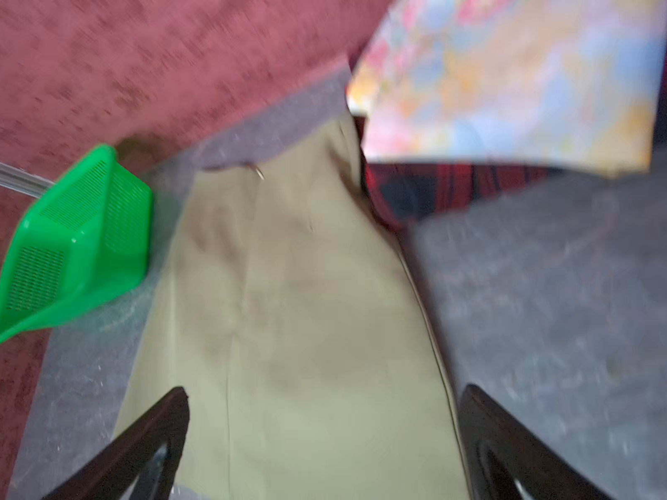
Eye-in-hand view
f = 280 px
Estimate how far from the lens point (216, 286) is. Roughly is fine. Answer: It's about 40 centimetres away.
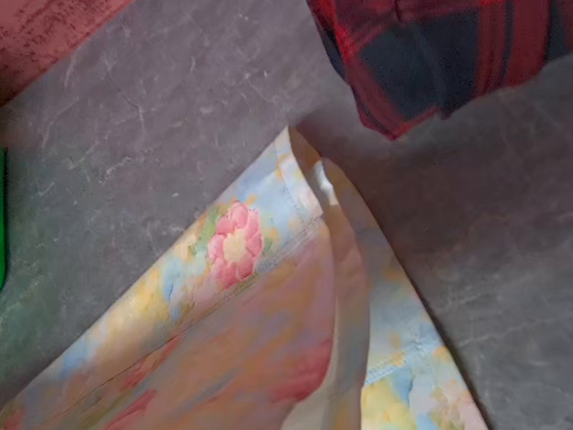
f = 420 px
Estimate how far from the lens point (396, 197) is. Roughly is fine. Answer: It's about 24 centimetres away.
